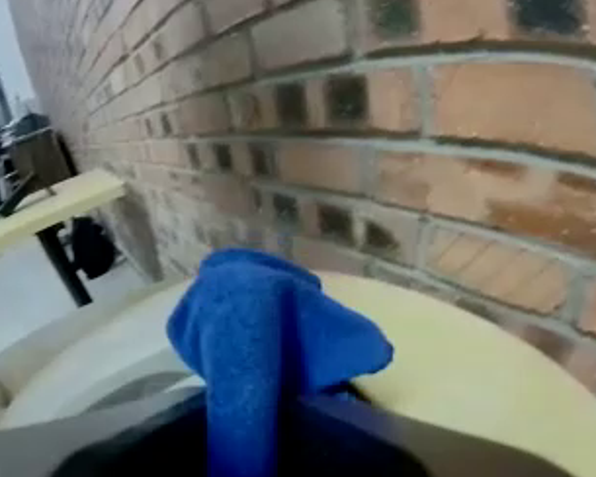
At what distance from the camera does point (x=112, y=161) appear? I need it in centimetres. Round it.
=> Roughly 94 centimeters.
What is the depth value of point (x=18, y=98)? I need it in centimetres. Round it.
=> Roughly 314 centimeters.
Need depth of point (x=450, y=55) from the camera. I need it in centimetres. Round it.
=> Roughly 17 centimeters.
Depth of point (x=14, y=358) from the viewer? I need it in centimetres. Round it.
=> Roughly 21 centimeters.
